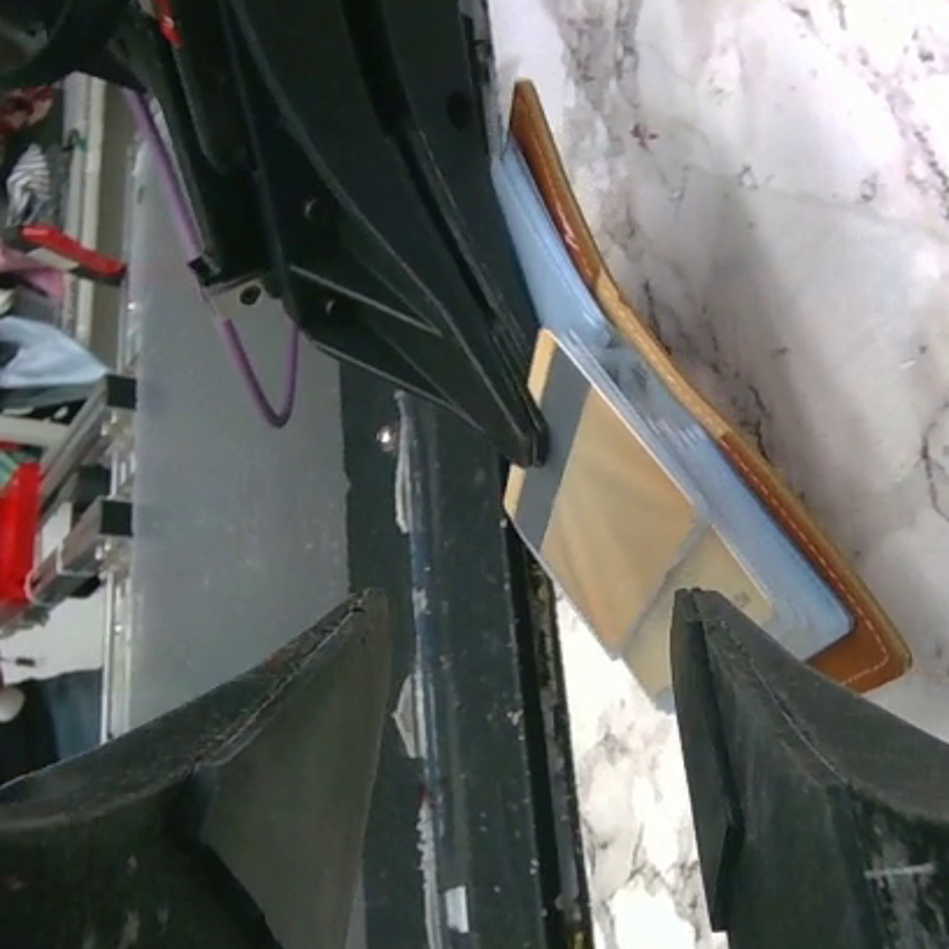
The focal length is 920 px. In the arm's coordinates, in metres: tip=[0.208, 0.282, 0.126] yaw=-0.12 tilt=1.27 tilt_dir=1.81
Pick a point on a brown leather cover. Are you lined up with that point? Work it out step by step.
Brown leather cover: at (871, 659)
Going straight down, the gripper lands at: (900, 639)
Gap right in the picture ≈ 0.020 m (as if seen from straight overhead; perspective puts the point's pixel left of the landing spot)
Gap up in the picture ≈ -0.008 m
Picture right, in the arm's axes = (cos(yaw), sin(yaw)) = (cos(-0.12), sin(-0.12)) = (0.993, -0.120)
Picture up, in the arm's axes = (-sin(yaw), cos(yaw)) = (0.120, 0.993)
Move = gap right * picture right + gap up * picture up = 0.020 * (0.993, -0.120) + (-0.008) * (0.120, 0.993) = (0.019, -0.010) m
Goal = tip + move = (0.208, 0.282) + (0.019, -0.010) = (0.227, 0.272) m
Length of the move = sqrt(0.019^2 + (-0.010)^2) = 0.021 m
Lined up (within 0.02 m)? 0.021 >= 0.02, so no
